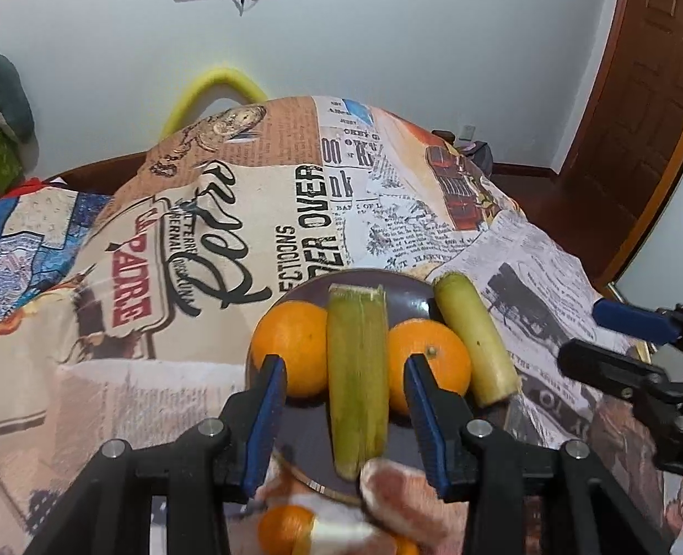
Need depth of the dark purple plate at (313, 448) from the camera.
19.3 cm.

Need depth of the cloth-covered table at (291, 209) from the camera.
42.6 cm.

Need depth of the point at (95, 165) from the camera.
65.4 cm.

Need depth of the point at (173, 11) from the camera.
84.3 cm.

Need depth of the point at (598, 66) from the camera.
132.2 cm.

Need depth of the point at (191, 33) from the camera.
93.7 cm.

